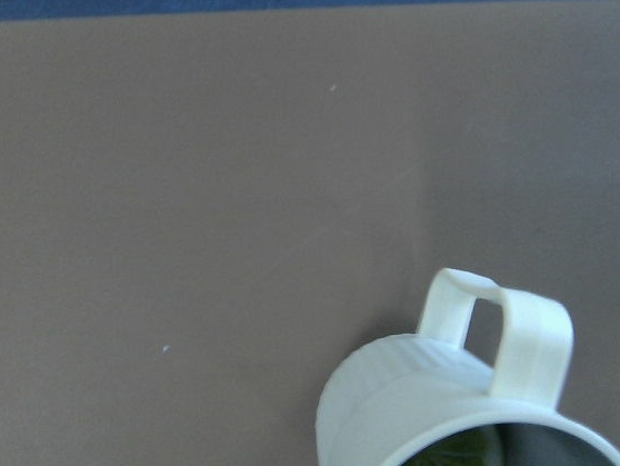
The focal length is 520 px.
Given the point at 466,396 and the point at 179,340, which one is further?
the point at 179,340

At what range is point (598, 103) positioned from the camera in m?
0.229

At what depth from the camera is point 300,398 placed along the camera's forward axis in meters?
0.227

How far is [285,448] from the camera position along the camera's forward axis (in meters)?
0.229

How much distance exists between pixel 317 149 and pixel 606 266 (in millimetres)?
140

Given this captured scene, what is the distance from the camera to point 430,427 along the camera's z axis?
0.135 meters

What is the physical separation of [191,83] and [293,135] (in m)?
0.047

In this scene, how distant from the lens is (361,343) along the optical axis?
0.747 feet

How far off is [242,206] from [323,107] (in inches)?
2.12

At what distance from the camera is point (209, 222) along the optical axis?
218 millimetres

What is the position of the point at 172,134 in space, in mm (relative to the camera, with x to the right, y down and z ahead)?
(-57, -41, 214)

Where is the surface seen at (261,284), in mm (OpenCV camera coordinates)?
(-21, 22, 222)

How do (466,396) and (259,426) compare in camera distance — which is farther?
(259,426)

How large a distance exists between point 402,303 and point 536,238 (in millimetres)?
66

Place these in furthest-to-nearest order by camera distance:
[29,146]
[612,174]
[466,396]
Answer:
[612,174] > [29,146] > [466,396]

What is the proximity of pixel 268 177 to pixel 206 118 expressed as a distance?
3.5 cm

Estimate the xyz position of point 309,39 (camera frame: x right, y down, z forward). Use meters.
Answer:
(0.000, -0.080, 0.216)

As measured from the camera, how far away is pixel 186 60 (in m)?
0.212

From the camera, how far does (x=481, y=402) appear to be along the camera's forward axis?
0.146m

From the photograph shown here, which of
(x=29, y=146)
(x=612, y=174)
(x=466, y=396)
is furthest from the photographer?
(x=612, y=174)

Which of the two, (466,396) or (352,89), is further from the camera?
(352,89)

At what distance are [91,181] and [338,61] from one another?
0.114m

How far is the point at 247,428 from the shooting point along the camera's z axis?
0.227 metres
